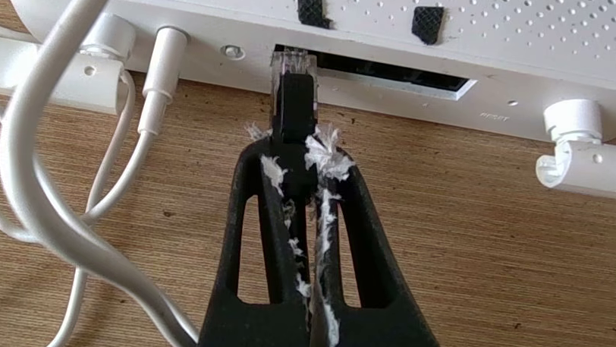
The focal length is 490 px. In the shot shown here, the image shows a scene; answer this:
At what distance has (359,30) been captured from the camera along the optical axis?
0.132 meters

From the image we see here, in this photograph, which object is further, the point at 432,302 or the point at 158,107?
the point at 432,302

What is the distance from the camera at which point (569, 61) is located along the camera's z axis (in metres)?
0.142

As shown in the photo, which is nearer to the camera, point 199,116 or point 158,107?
point 158,107

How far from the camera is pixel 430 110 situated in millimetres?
159

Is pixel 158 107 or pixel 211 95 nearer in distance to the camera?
pixel 158 107

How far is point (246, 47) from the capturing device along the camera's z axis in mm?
137

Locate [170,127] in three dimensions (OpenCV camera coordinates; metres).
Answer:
(-0.043, -0.014, 0.151)

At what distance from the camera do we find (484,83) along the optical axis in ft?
0.475

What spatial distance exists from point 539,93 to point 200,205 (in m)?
0.102

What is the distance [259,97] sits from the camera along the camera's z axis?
0.161 meters

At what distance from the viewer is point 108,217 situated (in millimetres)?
138

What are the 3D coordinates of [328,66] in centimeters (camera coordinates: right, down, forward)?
(0.5, -3.1, 14.5)

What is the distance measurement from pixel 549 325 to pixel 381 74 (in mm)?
89

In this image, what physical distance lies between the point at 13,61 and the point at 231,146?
6.6cm

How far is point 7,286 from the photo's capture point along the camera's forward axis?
0.125m

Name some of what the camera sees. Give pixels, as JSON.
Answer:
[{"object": "clear-tipped plug", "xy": [290, 64]}]

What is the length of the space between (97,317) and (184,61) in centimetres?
7.7
